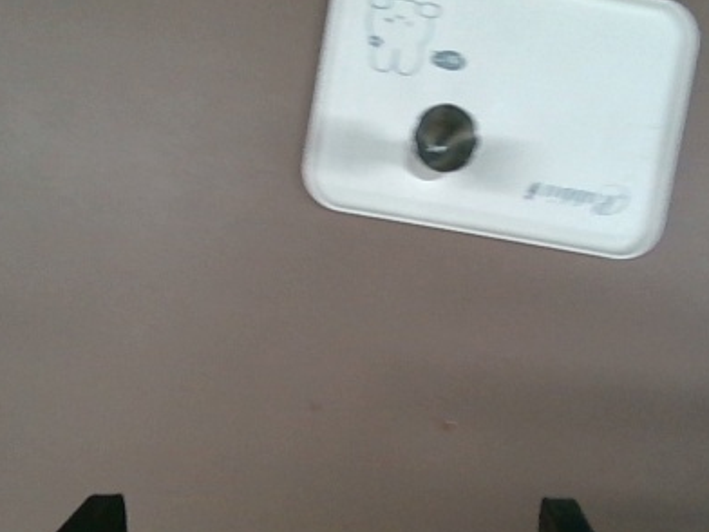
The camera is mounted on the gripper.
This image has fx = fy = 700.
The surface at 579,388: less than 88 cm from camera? Yes
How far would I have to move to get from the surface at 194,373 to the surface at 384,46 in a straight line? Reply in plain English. The surface at 384,46 lies at a distance from the surface at 194,373 of about 32.3 cm.
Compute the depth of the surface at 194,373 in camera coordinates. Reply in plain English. Looking through the camera, the surface at 194,373 is about 61.1 cm away.
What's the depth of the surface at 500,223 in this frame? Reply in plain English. In this image, the depth of the surface at 500,223 is roughly 60.1 cm.
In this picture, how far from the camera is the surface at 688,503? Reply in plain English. The depth of the surface at 688,503 is 62.1 cm.
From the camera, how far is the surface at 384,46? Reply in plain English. The surface at 384,46 has a depth from the camera of 59.1 cm.
